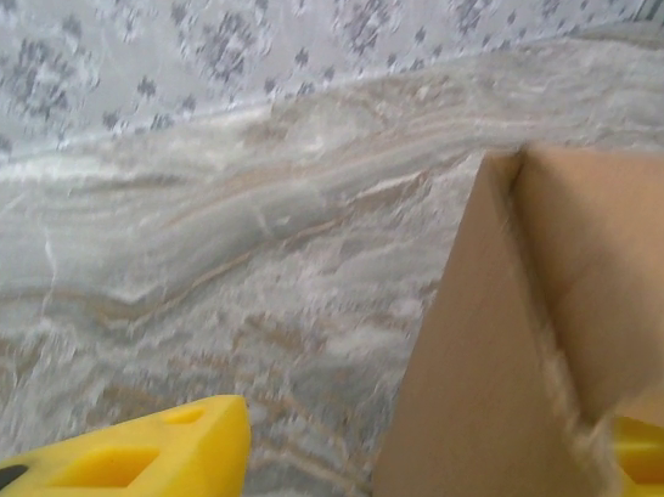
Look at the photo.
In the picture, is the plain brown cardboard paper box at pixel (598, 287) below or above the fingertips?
In the picture, the plain brown cardboard paper box at pixel (598, 287) is above the fingertips.

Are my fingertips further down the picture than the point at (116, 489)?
No.

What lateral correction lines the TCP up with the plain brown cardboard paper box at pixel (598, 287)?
Maybe 2.6 centimetres right.

